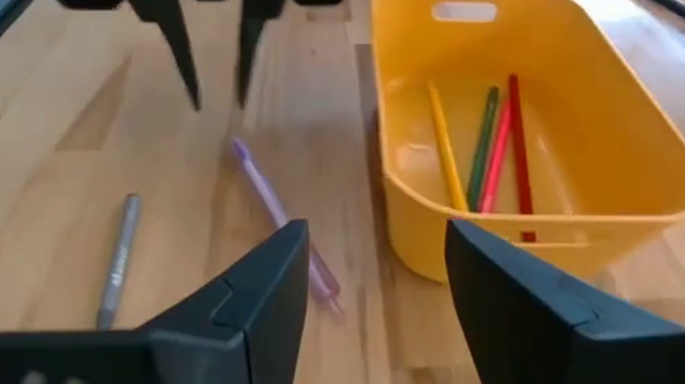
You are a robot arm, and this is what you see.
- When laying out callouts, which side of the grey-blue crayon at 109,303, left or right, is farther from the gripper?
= left
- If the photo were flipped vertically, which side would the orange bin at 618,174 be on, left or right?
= right
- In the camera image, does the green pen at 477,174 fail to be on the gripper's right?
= no
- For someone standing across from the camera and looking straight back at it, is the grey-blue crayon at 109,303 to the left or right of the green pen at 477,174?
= right
